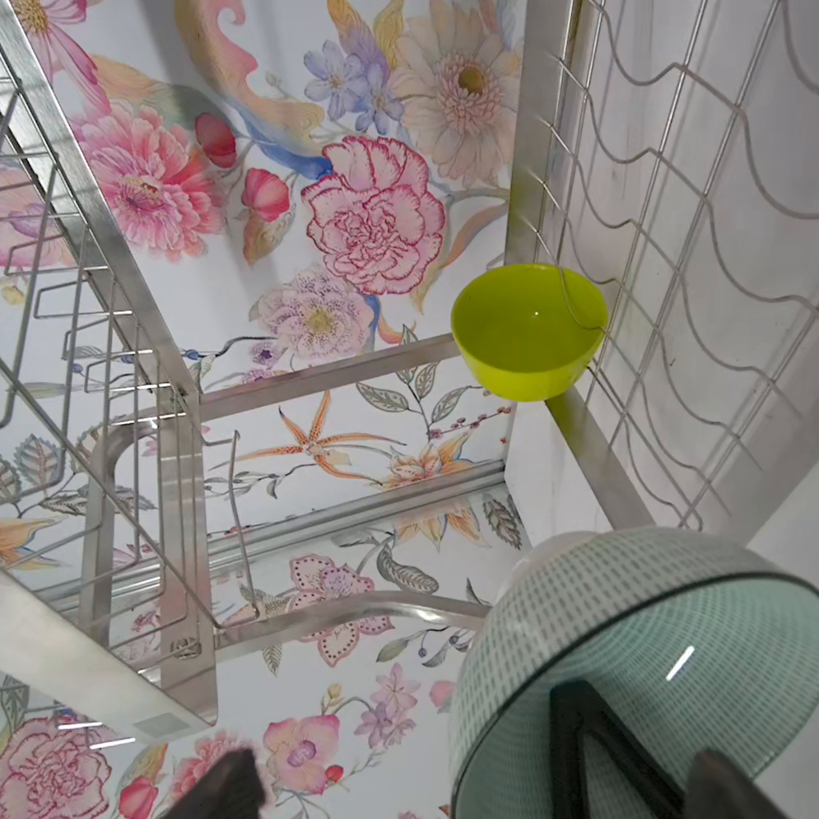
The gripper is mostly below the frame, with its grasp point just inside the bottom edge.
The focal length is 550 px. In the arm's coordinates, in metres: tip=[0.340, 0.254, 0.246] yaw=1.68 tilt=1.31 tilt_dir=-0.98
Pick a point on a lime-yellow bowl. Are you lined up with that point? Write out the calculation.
Lime-yellow bowl: pixel (529, 330)
Going straight down, the gripper lands: right of the image
Error right in the image ≈ -0.294 m
Error up in the image ≈ -0.180 m
Image right, in the arm's axes = (cos(yaw), sin(yaw)) = (cos(1.68), sin(1.68)) = (-0.109, 0.994)
Image up, in the arm's axes = (-sin(yaw), cos(yaw)) = (-0.994, -0.109)
Move = error right × image right + error up × image up = -0.294 × (-0.109, 0.994) + (-0.180) × (-0.994, -0.109) = (0.211, -0.273) m
New position = tip + move = (0.340, 0.254) + (0.211, -0.273) = (0.551, -0.019) m
Length of the move = √(0.211² + (-0.273)²) = 0.345 m
Lined up (within 0.02 m)? 0.345 ≥ 0.02, so no
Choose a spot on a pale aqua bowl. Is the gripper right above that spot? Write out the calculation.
Pale aqua bowl: pixel (636, 640)
Going straight down, the gripper lands: right of the image
Error right in the image ≈ -0.030 m
Error up in the image ≈ -0.071 m
Image right, in the arm's axes = (cos(yaw), sin(yaw)) = (cos(1.68), sin(1.68)) = (-0.109, 0.994)
Image up, in the arm's axes = (-sin(yaw), cos(yaw)) = (-0.994, -0.109)
Move = error right × image right + error up × image up = -0.030 × (-0.109, 0.994) + (-0.071) × (-0.994, -0.109) = (0.074, -0.022) m
New position = tip + move = (0.340, 0.254) + (0.074, -0.022) = (0.414, 0.232) m
Length of the move = √(0.074² + (-0.022)²) = 0.077 m
Lined up (within 0.02 m)? 0.077 ≥ 0.02, so no
